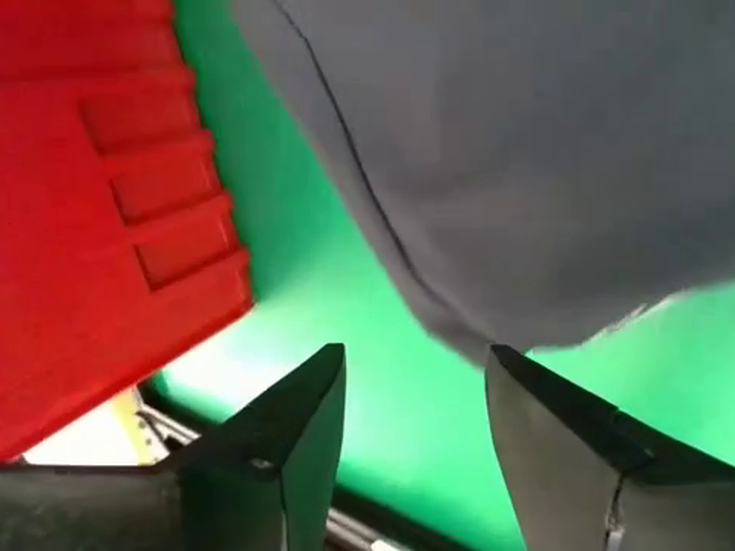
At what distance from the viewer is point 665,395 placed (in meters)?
0.16

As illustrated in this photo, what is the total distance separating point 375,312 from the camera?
234 millimetres

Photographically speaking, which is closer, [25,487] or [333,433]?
[25,487]

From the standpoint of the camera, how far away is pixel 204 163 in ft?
0.83

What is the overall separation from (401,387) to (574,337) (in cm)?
9.9

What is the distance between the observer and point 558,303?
0.16 m

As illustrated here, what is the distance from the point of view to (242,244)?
27.4 cm

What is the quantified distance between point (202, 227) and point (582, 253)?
180 mm

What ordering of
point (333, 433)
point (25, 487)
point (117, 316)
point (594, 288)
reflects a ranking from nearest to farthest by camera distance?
1. point (25, 487)
2. point (333, 433)
3. point (594, 288)
4. point (117, 316)

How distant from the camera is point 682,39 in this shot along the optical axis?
121 millimetres

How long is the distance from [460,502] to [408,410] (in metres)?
0.06

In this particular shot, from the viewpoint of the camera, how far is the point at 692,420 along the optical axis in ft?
0.52

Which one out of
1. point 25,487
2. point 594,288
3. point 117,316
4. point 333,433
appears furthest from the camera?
point 117,316

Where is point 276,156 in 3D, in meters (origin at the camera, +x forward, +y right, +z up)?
(0.234, -0.043, 0.056)

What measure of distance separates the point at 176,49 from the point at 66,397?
167mm

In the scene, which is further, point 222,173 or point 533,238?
point 222,173

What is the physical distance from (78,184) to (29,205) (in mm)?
21

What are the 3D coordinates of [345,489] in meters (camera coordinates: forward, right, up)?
(0.312, -0.014, -0.135)

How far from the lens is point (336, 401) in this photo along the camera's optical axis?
7.6 centimetres

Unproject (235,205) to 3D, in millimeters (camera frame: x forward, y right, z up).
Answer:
(265, -71, 37)

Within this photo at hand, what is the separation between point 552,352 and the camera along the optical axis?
6.94 inches

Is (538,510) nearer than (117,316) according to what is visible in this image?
Yes

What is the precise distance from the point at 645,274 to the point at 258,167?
6.92 inches
